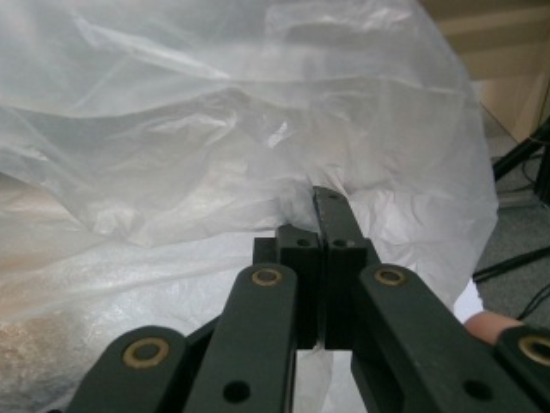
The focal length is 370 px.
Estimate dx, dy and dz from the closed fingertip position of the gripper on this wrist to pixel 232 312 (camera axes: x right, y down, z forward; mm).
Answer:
(-19, 12, -48)

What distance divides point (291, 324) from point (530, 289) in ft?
4.046

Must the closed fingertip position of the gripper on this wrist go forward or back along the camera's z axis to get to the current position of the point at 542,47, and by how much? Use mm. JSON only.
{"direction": "forward", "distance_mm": 1247}

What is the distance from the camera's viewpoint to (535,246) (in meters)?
1.142

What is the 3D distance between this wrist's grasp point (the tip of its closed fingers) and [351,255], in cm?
3.2

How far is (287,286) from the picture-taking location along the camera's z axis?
0.072m

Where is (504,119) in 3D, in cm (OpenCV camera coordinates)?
(111.2, -42.1, 176.5)

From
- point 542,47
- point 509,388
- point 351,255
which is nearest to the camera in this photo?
point 509,388

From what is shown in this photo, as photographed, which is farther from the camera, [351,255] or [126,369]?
[351,255]

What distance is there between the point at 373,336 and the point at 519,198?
60.14 inches

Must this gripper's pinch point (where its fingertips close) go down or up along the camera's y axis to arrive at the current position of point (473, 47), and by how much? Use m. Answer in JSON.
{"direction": "up", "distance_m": 0.603}

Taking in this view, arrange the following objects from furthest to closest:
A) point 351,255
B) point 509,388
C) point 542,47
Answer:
point 542,47 → point 351,255 → point 509,388

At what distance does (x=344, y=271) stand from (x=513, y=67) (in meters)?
1.706

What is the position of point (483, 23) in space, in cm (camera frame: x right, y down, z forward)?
(75.4, -66.1, 131.6)

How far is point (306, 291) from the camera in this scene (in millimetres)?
86

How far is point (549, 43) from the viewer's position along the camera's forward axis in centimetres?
135.2

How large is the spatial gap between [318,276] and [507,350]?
40 mm

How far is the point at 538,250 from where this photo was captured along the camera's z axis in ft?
3.653

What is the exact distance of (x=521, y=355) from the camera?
0.054 m

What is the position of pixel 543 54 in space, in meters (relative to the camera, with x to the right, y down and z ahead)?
(1.022, -0.578, 1.377)

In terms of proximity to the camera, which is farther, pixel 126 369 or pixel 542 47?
pixel 542 47

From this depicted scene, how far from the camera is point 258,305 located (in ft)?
0.218

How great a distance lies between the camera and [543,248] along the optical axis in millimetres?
1118

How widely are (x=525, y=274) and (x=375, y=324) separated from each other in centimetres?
125.6

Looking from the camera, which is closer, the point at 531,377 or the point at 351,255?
the point at 531,377

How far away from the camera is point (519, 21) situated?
1.304m
